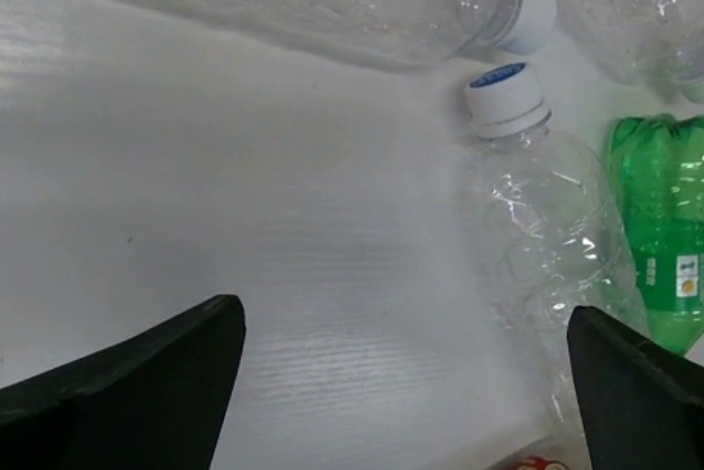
Using only one horizontal arrow key, which one, left or right, walks a crosshair from the white cap at (506, 99) onto the green bottle at (672, 165)?
Answer: Right.
To bring the white cap at (506, 99) into the middle of the view after focusing on the green bottle at (672, 165), should I tell the operator to pan right or left?
Answer: Left.
